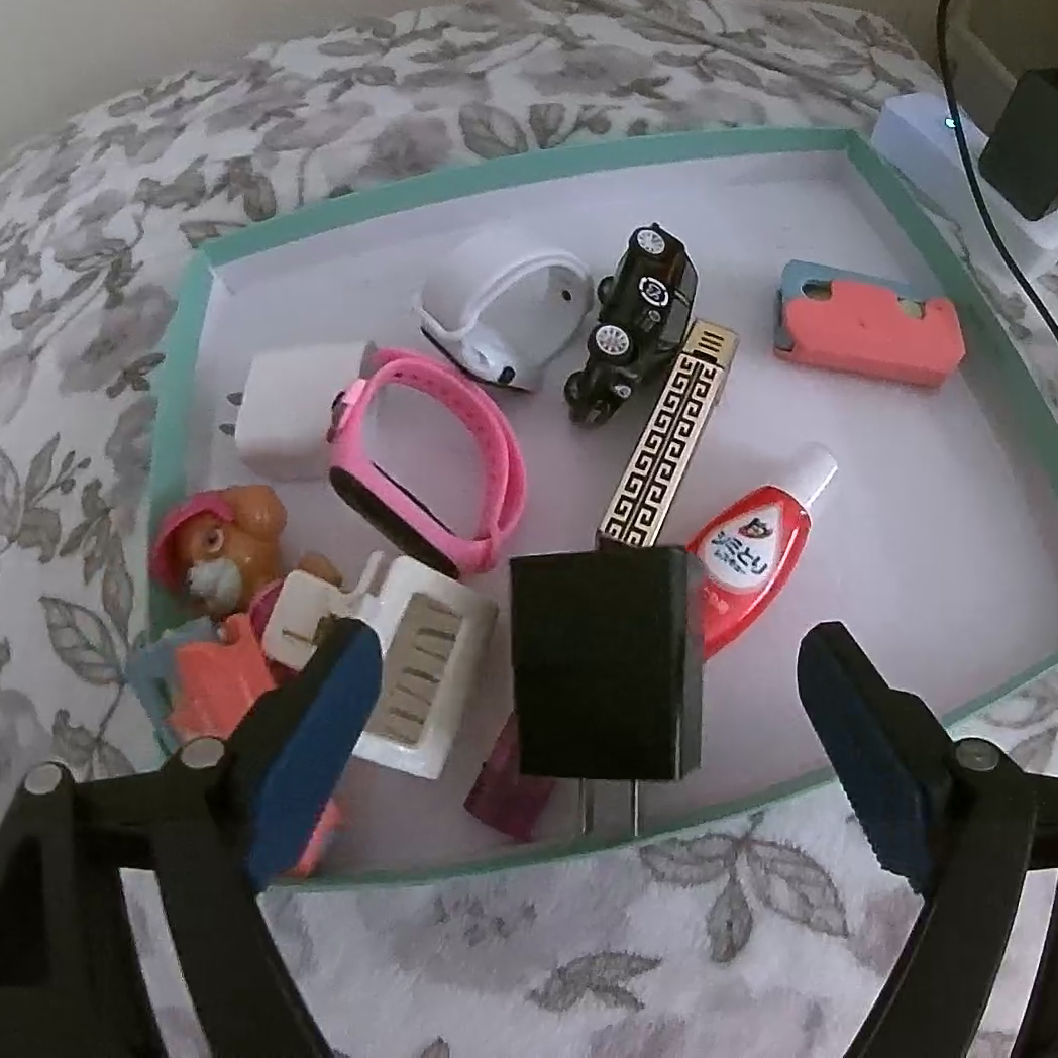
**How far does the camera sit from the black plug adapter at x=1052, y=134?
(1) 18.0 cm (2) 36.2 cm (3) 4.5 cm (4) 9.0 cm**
(1)

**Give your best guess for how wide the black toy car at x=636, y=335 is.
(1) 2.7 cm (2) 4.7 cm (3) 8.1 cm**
(1)

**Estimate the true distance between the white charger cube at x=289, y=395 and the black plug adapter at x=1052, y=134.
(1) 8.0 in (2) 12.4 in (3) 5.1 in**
(2)

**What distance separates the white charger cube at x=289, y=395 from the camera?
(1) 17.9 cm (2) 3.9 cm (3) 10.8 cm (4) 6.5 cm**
(1)

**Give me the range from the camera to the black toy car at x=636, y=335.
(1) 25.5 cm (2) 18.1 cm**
(2)

